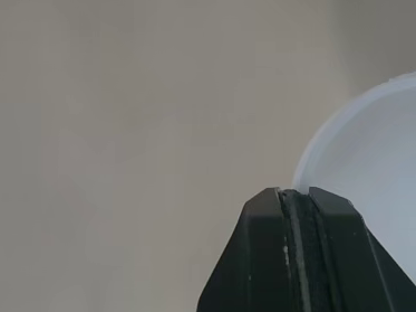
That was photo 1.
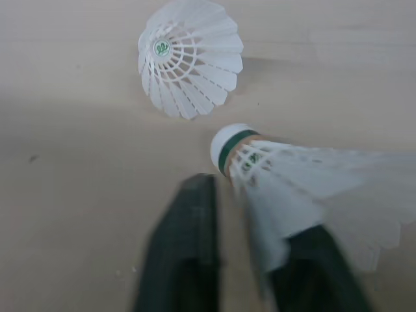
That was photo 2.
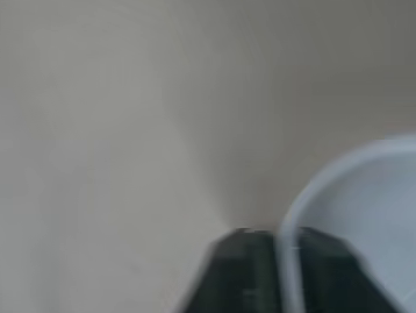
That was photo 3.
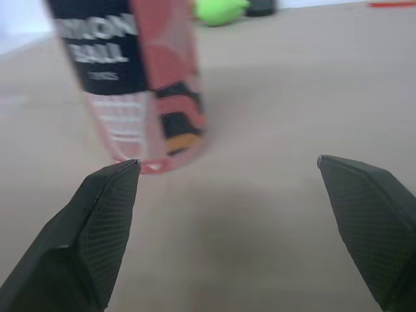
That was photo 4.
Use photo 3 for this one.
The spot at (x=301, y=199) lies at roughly 3.8 inches from the camera.
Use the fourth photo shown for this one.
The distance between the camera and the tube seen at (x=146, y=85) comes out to 5.0 inches.
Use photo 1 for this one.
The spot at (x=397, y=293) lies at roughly 2.4 inches from the camera.
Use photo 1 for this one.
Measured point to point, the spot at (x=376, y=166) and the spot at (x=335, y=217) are 1.7 inches apart.
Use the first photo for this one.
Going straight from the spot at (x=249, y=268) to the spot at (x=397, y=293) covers 0.9 inches.
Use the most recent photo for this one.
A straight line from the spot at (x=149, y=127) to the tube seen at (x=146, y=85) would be 0.9 inches long.
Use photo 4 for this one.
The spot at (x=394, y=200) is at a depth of 2.4 inches.
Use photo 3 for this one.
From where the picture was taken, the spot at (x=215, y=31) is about 3.9 inches away.
